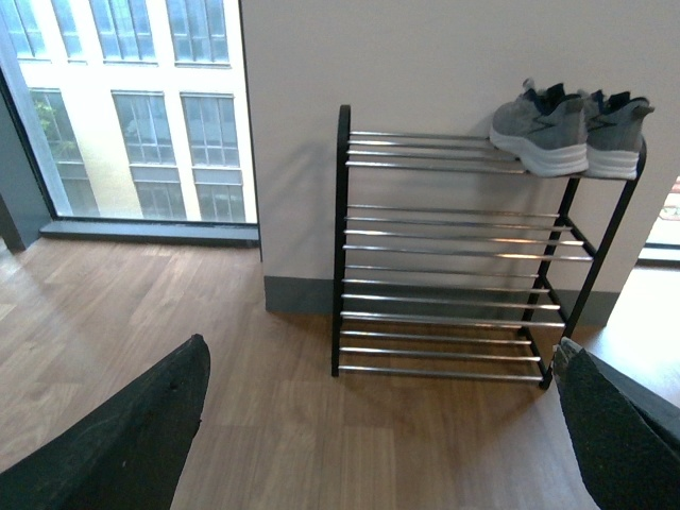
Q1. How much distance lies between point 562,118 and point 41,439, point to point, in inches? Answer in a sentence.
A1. The distance of point 562,118 from point 41,439 is about 40 inches.

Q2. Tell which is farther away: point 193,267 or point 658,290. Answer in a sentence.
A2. Of the two, point 193,267 and point 658,290, the farther is point 193,267.

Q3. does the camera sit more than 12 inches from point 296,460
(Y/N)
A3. Y

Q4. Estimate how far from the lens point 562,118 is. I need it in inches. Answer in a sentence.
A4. Along the camera's viewing axis, point 562,118 is 22 inches out.

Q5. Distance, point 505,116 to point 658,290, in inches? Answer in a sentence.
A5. The direct distance between point 505,116 and point 658,290 works out to 29 inches.

